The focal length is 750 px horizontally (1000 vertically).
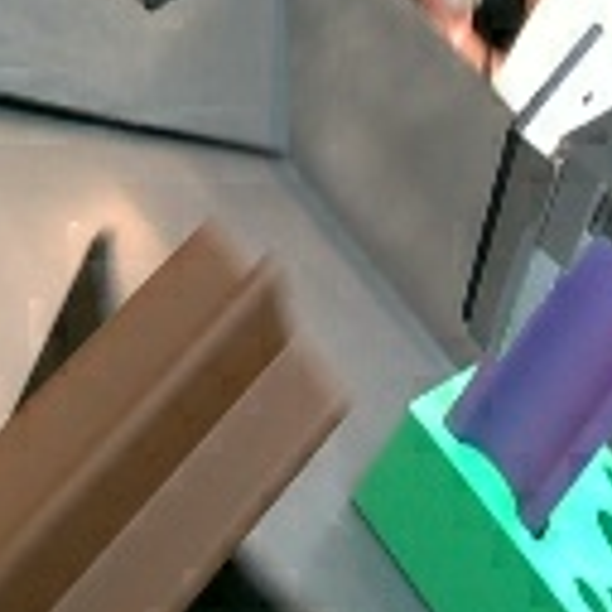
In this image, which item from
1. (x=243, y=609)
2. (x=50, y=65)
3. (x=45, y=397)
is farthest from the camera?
(x=50, y=65)

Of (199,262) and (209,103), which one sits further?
(209,103)

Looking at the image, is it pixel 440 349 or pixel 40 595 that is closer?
pixel 40 595

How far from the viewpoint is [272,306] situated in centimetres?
17.6

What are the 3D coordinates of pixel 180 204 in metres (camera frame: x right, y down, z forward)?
(-0.079, -0.048, 0.471)

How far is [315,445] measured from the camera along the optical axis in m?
0.179

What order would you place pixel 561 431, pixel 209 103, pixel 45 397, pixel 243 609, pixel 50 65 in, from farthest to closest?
pixel 209 103 → pixel 50 65 → pixel 561 431 → pixel 243 609 → pixel 45 397

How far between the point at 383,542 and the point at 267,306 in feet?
0.730

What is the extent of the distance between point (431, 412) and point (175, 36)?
285mm

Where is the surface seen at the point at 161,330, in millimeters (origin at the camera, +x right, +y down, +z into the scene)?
(-35, 4, 184)

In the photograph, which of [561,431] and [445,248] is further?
[445,248]

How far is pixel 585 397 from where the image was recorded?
1.164 feet

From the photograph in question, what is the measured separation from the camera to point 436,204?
2.031 ft

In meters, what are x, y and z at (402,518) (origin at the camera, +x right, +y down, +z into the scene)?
(0.047, 0.077, 0.370)

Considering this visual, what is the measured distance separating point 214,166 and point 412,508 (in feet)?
0.867

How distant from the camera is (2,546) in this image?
6.03 inches

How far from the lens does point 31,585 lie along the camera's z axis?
15.7 centimetres

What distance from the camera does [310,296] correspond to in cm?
51.4

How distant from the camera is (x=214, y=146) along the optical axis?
0.573 meters

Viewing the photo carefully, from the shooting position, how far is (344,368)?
476mm

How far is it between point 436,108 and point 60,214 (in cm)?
35.2

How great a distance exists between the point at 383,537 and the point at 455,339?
0.259 m

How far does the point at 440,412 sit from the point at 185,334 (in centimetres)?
22.4
